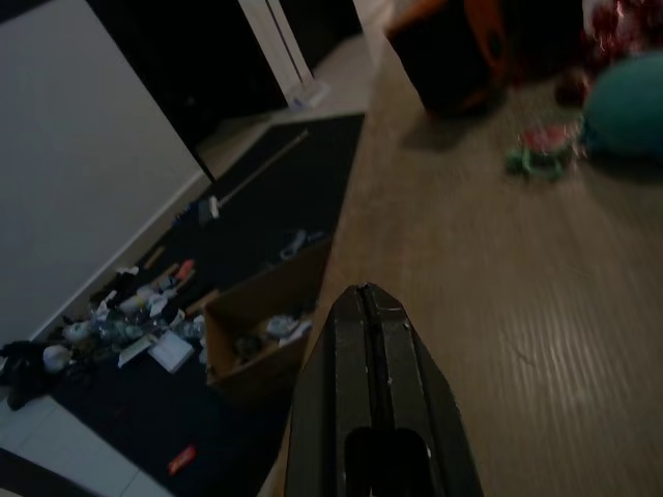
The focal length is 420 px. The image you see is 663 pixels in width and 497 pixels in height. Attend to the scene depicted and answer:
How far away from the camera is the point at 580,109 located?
0.965 feet

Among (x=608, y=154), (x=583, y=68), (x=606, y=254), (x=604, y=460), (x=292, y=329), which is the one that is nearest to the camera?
(x=604, y=460)

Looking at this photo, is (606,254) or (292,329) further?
(292,329)

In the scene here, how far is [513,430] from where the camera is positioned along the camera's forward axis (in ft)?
0.53

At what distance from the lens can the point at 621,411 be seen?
0.496ft

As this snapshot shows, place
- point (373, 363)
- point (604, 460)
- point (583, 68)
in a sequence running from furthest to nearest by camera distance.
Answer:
point (583, 68) → point (604, 460) → point (373, 363)

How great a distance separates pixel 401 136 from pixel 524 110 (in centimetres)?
9.8

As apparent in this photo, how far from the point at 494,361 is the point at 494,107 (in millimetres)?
234

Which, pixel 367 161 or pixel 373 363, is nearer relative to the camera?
pixel 373 363

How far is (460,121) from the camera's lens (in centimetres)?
34.2

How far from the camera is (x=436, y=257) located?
0.790ft

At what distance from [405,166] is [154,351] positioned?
137.5 cm

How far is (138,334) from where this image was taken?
1535 millimetres

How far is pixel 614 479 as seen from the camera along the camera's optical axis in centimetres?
13.7

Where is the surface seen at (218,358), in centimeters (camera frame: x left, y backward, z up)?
(30.7, -111.5, -29.4)

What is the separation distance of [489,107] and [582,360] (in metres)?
0.24

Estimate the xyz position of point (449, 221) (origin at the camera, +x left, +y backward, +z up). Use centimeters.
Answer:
(-7.2, -26.0, 1.7)

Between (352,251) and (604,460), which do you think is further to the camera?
(352,251)

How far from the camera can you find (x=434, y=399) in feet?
0.24

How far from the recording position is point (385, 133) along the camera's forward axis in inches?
14.87

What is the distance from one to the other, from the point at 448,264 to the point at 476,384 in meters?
0.07

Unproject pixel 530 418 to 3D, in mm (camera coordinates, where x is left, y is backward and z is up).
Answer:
(-76, -161, -66)

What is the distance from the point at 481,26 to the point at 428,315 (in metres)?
0.23
